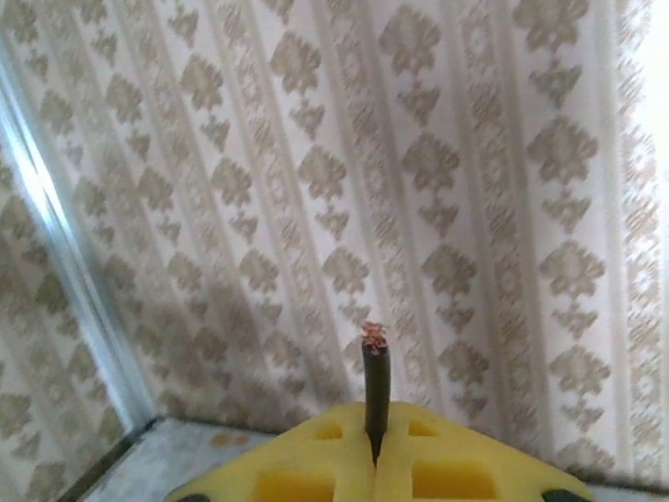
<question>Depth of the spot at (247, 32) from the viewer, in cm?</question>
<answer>62.8 centimeters</answer>
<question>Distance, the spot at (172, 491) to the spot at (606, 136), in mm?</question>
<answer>776 millimeters</answer>
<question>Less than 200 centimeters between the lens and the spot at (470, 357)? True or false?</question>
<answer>True</answer>
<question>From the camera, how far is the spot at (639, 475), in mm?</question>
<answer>644 millimeters</answer>
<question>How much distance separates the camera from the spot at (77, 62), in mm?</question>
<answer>762 millimeters</answer>
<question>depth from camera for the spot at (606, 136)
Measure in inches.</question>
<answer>19.9 inches</answer>
